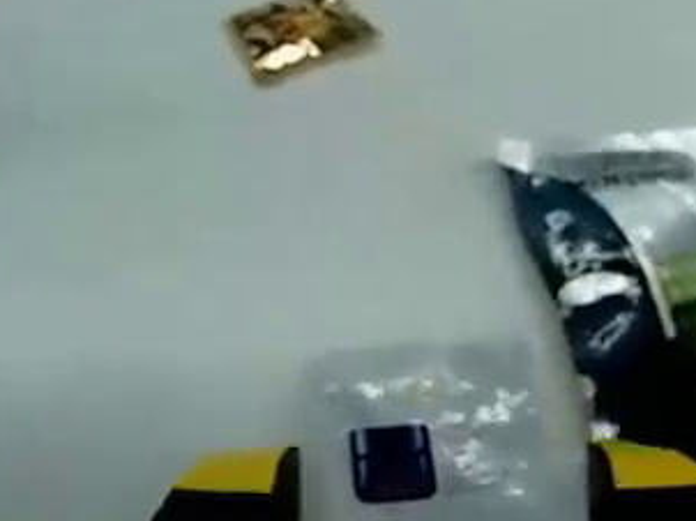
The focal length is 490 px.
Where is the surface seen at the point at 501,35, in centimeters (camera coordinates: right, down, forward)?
(7.4, -11.3, 21.9)

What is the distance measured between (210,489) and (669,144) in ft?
0.71

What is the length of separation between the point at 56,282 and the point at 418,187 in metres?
0.14

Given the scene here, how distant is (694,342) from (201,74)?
233mm

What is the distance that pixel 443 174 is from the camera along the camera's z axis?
0.18 metres

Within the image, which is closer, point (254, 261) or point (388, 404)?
point (388, 404)

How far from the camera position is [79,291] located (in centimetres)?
16.2

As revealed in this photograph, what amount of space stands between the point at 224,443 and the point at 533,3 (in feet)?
0.86

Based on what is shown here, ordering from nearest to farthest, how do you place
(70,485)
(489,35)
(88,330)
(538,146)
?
(70,485) < (88,330) < (538,146) < (489,35)

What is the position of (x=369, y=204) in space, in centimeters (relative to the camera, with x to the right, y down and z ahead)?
(0.8, -2.0, 17.2)

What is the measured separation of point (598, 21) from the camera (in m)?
0.23

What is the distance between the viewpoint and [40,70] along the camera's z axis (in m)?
0.23

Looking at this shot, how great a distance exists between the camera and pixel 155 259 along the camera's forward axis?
0.17 meters

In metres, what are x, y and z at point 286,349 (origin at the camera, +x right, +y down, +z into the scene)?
(-0.019, 0.027, 0.148)

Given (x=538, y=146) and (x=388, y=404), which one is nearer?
(x=388, y=404)

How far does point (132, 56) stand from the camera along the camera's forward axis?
0.745ft

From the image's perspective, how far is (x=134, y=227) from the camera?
6.83 inches

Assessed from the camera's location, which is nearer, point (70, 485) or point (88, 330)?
point (70, 485)

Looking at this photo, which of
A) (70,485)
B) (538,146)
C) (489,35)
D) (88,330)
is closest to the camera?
(70,485)

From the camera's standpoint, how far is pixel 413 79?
203mm

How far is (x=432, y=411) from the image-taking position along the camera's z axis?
0.14 metres

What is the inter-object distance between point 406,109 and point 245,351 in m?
0.12
